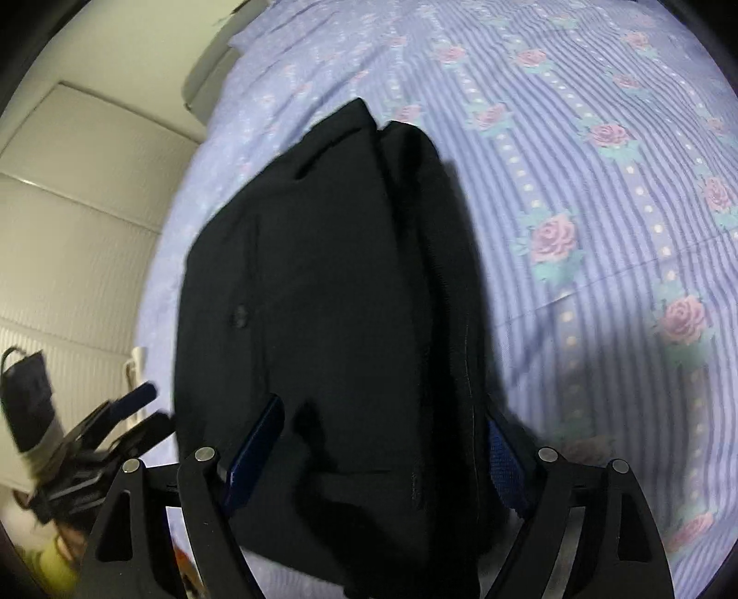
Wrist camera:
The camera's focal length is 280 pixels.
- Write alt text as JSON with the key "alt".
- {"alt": "Gripper fingers near a folded black garment on a striped, rose-patterned fabric"}
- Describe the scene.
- A folded black garment lies on a purple-blue striped fabric printed with pink roses. Black gripper fingers reach in from the bottom edge, and another black gripper device is visible at the lower left. A pale, panelled surface can be seen on the left.
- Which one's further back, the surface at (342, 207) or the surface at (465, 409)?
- The surface at (342, 207).
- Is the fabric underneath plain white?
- No, it's striped and floral.
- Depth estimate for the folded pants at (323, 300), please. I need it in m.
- About 0.131 meters.
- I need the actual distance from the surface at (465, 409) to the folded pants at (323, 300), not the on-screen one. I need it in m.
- About 0.079 meters.
